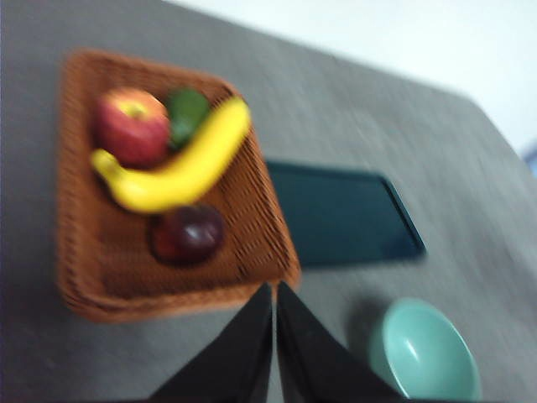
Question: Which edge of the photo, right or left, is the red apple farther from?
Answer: right

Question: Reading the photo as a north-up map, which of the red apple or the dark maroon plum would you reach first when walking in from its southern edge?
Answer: the dark maroon plum

